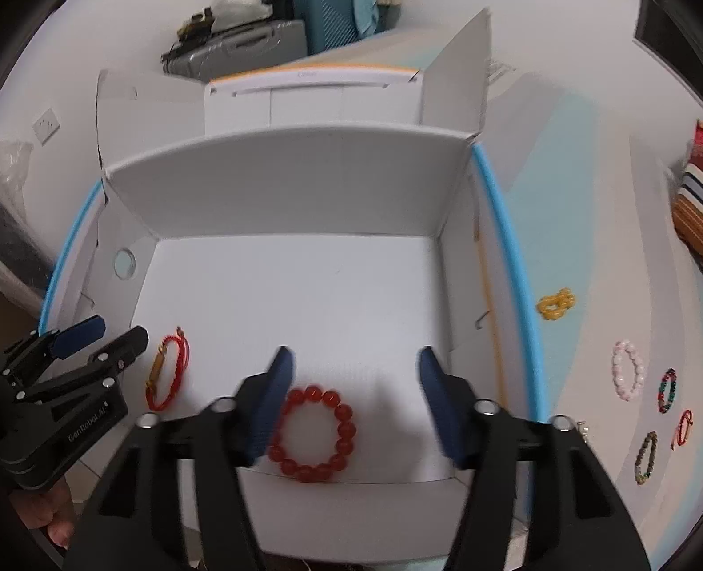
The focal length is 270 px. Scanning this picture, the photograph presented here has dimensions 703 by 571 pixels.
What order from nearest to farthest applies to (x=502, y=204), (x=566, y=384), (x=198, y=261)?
(x=502, y=204) < (x=566, y=384) < (x=198, y=261)

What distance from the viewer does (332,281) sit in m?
0.242

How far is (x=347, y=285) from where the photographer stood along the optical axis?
240 millimetres

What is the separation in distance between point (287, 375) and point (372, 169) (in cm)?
15.6

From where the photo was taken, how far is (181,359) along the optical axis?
0.209 metres

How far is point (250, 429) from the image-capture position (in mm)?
66

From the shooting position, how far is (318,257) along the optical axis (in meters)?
0.254

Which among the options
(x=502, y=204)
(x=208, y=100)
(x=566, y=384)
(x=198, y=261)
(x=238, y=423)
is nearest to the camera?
(x=238, y=423)

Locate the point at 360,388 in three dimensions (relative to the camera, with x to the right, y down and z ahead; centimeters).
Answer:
(0.7, 7.9, 20.0)

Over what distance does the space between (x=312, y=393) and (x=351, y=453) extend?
0.181 feet

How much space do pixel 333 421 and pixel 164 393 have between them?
16.0 cm

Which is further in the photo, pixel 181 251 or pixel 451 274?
pixel 181 251

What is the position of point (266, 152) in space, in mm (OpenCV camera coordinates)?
(-63, -98, 178)

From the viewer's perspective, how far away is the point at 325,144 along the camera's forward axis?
0.567 ft

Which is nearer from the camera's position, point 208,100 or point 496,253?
point 496,253

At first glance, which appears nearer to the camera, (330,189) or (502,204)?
(502,204)

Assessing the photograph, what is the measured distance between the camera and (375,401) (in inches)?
7.69

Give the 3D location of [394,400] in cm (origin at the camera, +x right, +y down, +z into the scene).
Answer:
(3.2, 8.8, 19.5)

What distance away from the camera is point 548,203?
30.5 centimetres

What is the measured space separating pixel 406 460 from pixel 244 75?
1.709 ft

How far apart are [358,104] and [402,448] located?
41.5 cm

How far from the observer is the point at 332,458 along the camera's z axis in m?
0.173

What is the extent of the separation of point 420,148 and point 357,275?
4.79 inches
